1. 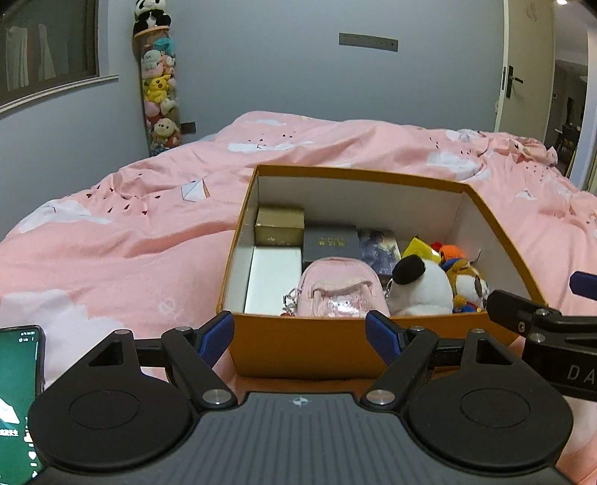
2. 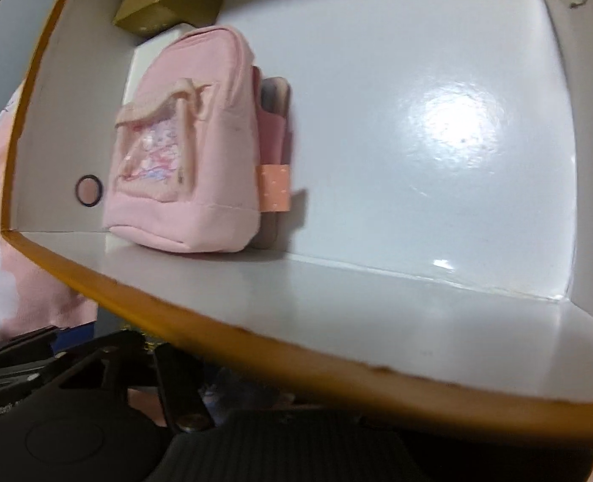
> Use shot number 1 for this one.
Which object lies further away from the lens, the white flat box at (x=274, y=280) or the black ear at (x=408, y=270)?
The white flat box.
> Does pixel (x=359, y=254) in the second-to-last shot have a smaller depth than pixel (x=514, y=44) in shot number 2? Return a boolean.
False
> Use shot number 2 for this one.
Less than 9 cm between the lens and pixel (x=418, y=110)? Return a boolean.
False
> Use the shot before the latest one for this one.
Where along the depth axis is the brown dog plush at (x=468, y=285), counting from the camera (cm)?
Approx. 27.0 cm.
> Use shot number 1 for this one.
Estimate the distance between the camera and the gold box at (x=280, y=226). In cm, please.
Approx. 33.4 cm.
